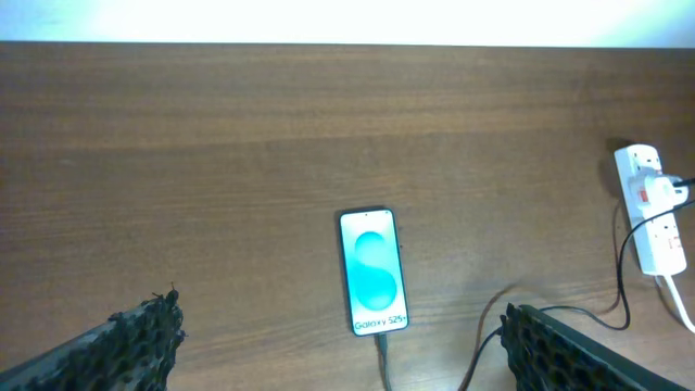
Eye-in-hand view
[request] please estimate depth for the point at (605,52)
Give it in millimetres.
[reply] I'd estimate 636 millimetres.
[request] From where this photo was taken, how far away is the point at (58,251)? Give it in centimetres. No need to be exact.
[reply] Depth: 41 centimetres.
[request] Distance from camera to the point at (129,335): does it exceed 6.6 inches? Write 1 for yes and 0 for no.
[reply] 0
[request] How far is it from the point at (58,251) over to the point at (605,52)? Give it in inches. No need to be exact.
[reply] Estimated: 36 inches.
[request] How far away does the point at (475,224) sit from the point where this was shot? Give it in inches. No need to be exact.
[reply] The depth is 20 inches.
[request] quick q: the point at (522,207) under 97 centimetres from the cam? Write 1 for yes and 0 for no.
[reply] 1
